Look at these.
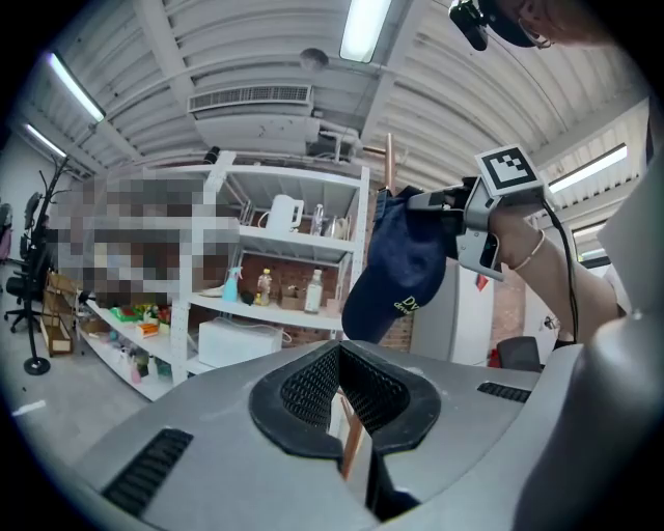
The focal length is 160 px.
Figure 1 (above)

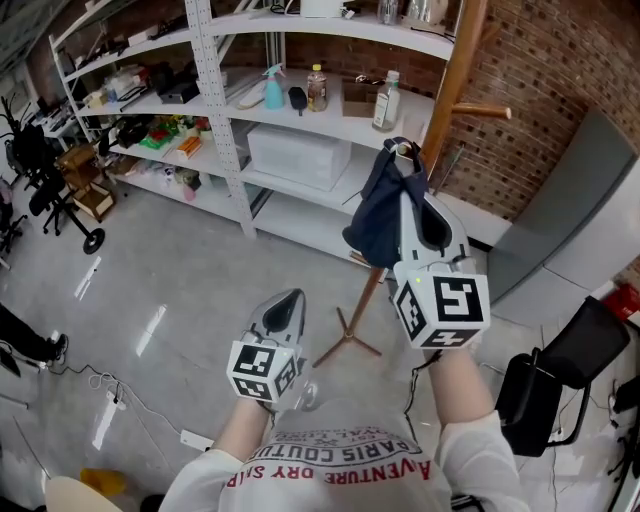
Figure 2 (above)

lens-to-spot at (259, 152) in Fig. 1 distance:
1.36 meters
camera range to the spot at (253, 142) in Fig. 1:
1.29 meters
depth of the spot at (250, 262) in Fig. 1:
1.34 meters
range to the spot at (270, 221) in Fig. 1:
0.84 meters
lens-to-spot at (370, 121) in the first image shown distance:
1.12 meters
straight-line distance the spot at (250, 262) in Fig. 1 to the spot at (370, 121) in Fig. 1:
1.71 meters
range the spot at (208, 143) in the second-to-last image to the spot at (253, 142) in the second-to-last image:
0.60 meters
